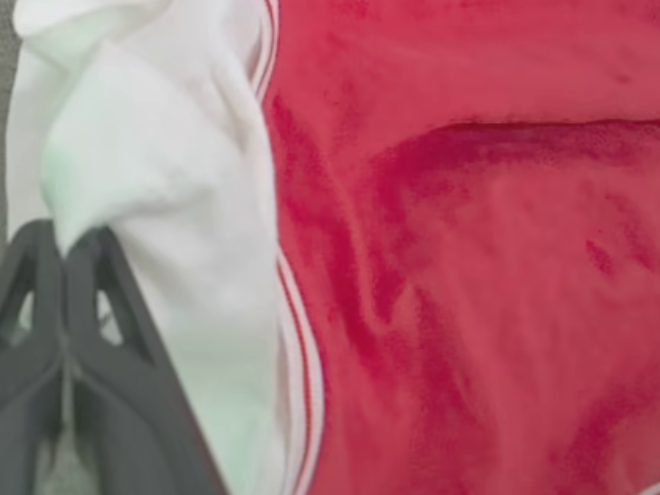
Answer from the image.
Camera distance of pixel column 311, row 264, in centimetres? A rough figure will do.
The camera is 18 cm from pixel column 311, row 264.

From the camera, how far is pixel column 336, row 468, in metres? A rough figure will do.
About 0.17 m from the camera.

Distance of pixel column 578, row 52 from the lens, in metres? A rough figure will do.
Maybe 0.27 m.

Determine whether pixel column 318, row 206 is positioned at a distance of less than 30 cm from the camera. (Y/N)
Y

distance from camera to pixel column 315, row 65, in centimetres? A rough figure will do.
Approximately 20 cm.

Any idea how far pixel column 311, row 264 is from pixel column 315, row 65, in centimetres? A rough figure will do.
Around 5 cm, point to point.

